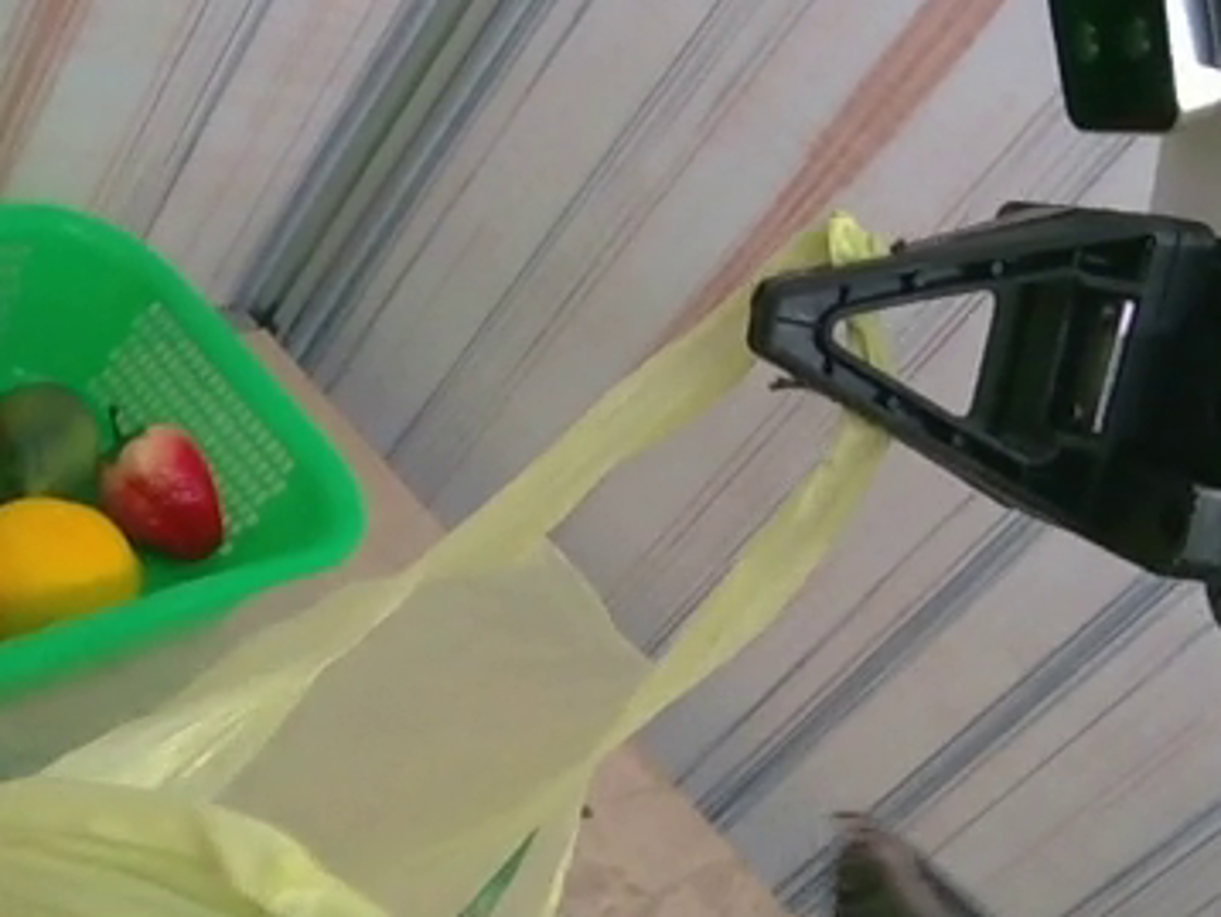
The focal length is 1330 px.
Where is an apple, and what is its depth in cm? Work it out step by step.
Position in the image: (158, 482)
Opposite edges: (153, 549), (179, 430)
Apparent span = √((179 − 153)² + (549 − 430)²) = 122 px
True span ≈ 6.4 cm
Depth = focal length × true span ÷ apparent span = 1330 × 6.4 ÷ 122 = 69.8 cm
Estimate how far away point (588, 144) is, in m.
0.869
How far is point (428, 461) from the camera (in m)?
0.970
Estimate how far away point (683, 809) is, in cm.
82.3
